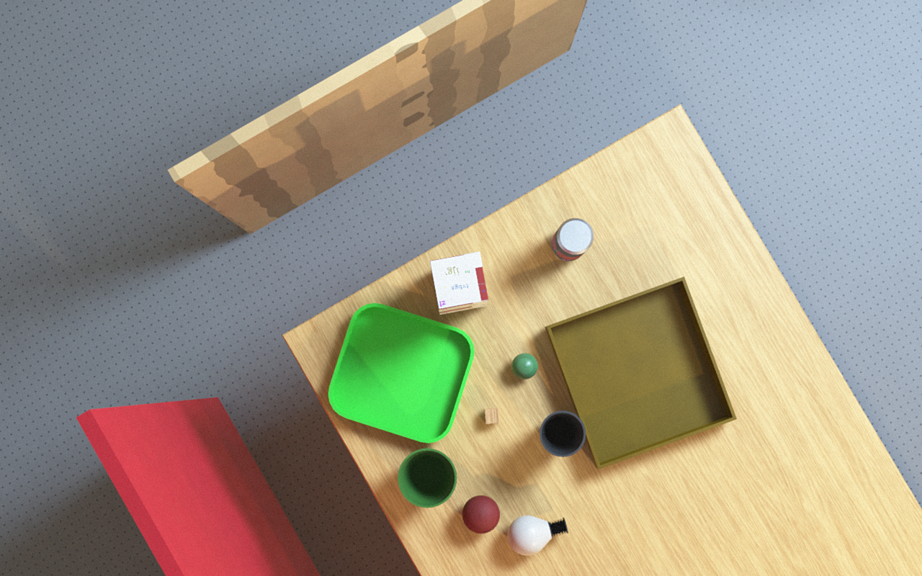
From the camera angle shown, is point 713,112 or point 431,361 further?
point 713,112

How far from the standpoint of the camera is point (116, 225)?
297.4cm

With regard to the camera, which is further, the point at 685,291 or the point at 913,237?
the point at 913,237

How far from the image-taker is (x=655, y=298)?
2309mm

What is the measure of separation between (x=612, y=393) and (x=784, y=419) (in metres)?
0.26

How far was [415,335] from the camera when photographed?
2.31 meters

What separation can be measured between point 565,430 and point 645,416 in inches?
4.88

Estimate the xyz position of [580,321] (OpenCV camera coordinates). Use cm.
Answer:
(18.1, 5.1, 230.7)

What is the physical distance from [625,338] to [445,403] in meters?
0.29

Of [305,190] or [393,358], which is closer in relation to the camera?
[393,358]

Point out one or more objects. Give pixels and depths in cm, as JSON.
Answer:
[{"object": "block", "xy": [491, 415], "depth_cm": 227.7}, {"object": "tray", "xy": [401, 373], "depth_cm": 230.1}]

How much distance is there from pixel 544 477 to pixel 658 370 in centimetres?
23.7

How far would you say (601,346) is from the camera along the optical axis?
2.31 metres

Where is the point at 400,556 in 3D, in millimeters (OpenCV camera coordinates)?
(-118, 519, 2940)

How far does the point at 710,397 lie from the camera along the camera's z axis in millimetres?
2301

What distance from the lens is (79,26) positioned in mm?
2996

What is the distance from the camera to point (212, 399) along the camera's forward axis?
2.88 m

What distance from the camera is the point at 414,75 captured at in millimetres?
2389
